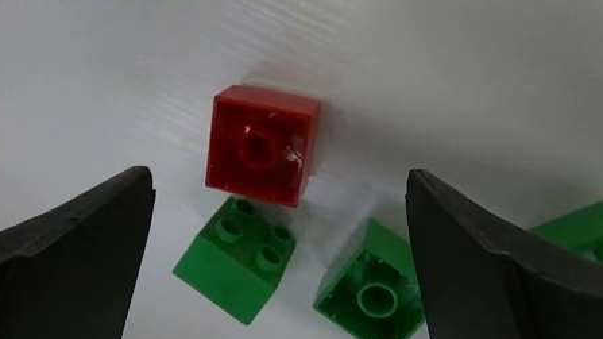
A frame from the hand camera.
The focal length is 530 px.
Question: If a divider is placed between the green lego at column 596, row 231 and the green brick at column 236, row 259, on which side of it in the image does the green lego at column 596, row 231 end up, right or left?
A) left
B) right
Answer: B) right

Question: After a vertical flip of this frame, where would the green lego at column 596, row 231 appear: left or right?
A) left
B) right
Answer: B) right

